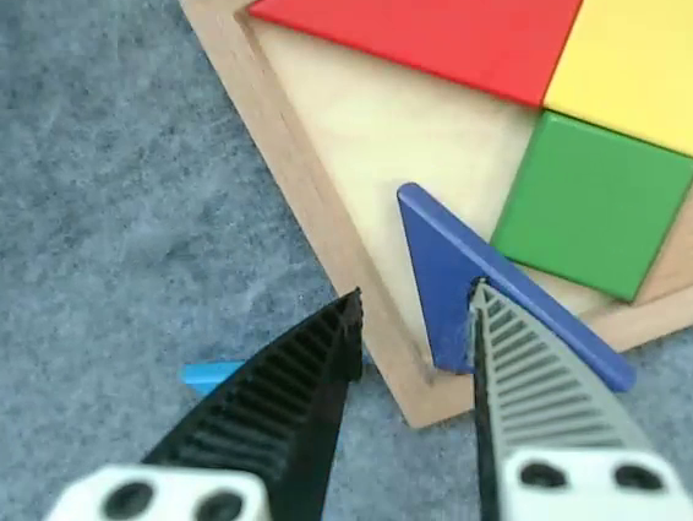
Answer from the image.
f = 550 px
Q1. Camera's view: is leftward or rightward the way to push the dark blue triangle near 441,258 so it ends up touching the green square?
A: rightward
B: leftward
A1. A

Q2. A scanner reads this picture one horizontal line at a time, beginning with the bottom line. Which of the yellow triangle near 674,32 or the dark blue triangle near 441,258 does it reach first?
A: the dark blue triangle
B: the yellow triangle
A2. A

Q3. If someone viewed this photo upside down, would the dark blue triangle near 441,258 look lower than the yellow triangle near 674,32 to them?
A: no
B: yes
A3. A

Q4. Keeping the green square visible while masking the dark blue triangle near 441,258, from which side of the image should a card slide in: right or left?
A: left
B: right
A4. A

